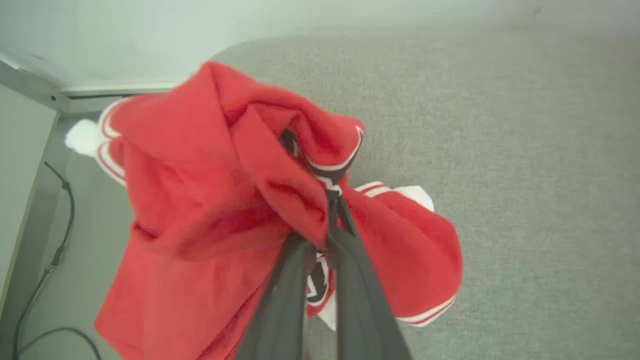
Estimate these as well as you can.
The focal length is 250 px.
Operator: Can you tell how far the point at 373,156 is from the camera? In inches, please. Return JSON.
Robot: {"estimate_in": 7.4}
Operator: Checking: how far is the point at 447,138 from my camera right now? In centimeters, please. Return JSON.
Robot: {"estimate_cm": 18.1}
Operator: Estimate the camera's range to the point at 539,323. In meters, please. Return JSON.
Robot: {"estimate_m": 0.141}
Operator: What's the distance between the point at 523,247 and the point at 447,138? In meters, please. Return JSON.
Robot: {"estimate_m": 0.087}
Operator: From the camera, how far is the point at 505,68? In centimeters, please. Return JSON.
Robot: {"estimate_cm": 19.1}
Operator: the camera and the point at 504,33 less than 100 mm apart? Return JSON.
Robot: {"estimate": false}
